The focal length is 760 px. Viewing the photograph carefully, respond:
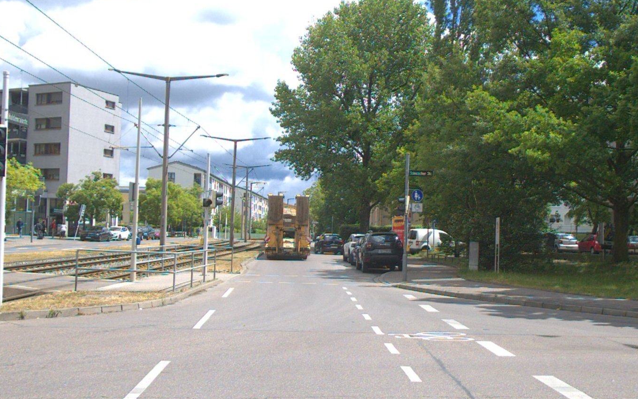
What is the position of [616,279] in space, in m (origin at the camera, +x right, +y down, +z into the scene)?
(9.34, 2.40, 23.75)

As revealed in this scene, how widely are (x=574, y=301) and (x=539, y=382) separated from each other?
394 inches

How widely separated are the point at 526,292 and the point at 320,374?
12765 mm

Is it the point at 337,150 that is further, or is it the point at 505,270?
the point at 337,150

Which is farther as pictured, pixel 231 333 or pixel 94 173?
pixel 94 173

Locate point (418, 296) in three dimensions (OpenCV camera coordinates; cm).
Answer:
(260, 241, 1982)

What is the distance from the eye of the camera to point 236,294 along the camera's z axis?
19.3 m

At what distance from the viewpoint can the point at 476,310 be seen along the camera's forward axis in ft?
53.4

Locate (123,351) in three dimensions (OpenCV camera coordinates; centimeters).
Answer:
(-252, 186, 979)

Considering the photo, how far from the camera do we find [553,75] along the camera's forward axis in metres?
25.4

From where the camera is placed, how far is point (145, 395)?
7.23 metres

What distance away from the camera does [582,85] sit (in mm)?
24840

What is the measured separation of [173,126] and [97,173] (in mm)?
37595

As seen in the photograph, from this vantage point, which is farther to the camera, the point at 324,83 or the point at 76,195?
the point at 76,195

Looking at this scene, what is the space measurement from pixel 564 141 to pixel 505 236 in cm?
670

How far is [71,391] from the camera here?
730 centimetres

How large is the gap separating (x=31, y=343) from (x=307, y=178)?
56330mm

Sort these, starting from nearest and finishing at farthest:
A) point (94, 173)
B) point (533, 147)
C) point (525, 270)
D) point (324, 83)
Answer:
point (533, 147)
point (525, 270)
point (324, 83)
point (94, 173)

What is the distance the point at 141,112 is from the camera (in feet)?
73.5

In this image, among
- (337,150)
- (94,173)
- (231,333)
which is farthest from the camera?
(94,173)

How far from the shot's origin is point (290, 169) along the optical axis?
6721cm

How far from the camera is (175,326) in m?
12.4

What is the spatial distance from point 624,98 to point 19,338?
1805cm
